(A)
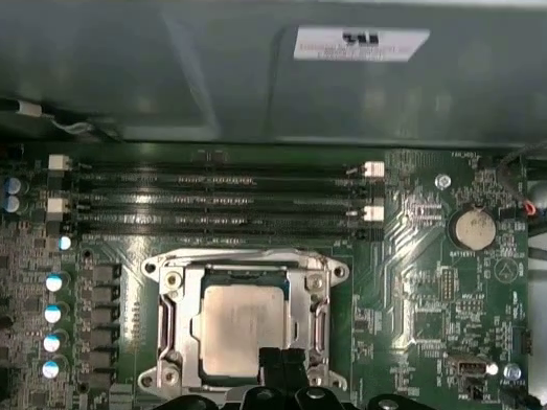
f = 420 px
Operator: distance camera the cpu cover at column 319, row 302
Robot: 20.2 centimetres
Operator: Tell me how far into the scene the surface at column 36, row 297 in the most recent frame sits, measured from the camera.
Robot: 20.0 centimetres
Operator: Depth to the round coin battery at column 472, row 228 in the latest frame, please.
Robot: 20.7 centimetres
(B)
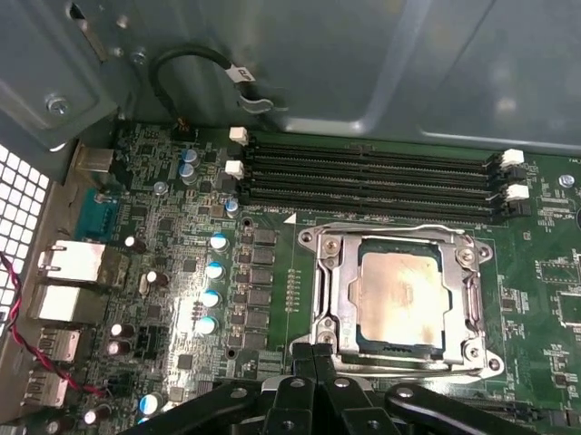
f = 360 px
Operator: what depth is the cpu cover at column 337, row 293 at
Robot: 17.6 centimetres
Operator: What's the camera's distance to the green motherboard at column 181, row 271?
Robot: 18.3 centimetres
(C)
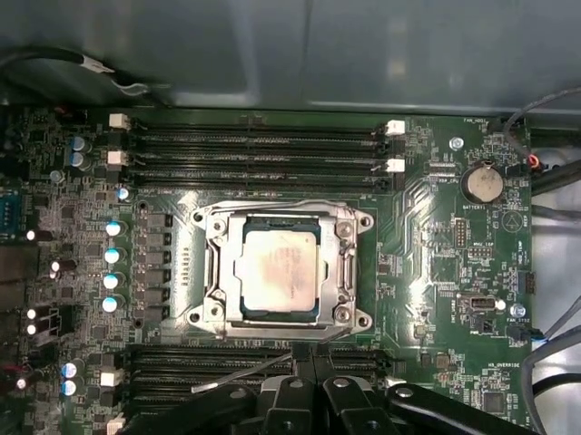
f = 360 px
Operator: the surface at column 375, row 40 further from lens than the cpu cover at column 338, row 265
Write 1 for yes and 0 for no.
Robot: 0
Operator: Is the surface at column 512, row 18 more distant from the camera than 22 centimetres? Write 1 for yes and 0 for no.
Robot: 0
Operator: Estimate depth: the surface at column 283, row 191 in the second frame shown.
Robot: 19.8 centimetres
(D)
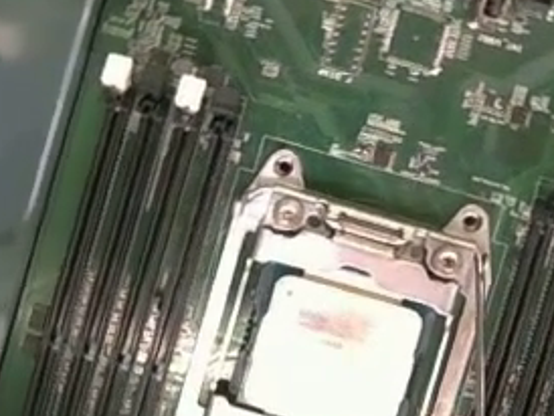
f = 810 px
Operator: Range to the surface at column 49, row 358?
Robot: 23.2 centimetres
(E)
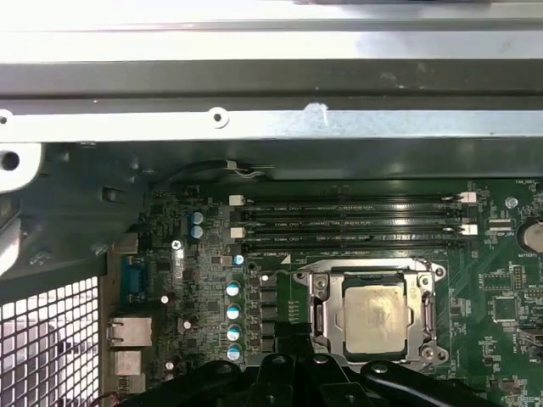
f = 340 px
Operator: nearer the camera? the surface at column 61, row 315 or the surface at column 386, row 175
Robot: the surface at column 61, row 315
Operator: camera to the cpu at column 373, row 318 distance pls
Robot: 21.6 centimetres
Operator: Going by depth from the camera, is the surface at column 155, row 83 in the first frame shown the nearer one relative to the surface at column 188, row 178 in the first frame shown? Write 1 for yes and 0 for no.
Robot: 1
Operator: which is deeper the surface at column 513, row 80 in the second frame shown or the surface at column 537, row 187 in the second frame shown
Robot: the surface at column 537, row 187 in the second frame shown
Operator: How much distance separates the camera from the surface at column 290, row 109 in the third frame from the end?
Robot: 20.8 centimetres
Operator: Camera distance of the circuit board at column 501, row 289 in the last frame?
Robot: 22.6 centimetres
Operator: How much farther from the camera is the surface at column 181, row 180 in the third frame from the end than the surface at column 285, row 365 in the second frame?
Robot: 3.2 centimetres
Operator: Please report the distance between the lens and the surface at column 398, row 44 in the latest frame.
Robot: 25.6 centimetres
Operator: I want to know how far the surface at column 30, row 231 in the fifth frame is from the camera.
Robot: 9.9 centimetres
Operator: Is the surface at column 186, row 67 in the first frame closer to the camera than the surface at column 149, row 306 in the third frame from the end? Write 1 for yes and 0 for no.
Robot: 1
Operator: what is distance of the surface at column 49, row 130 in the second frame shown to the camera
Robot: 14.3 centimetres
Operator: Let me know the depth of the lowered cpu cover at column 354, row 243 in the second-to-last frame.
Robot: 22.5 centimetres
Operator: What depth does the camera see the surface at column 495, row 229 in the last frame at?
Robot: 22.8 centimetres
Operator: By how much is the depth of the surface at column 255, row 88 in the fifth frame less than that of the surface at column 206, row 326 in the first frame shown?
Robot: 11.8 centimetres
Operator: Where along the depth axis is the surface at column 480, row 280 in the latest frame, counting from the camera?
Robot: 22.6 centimetres
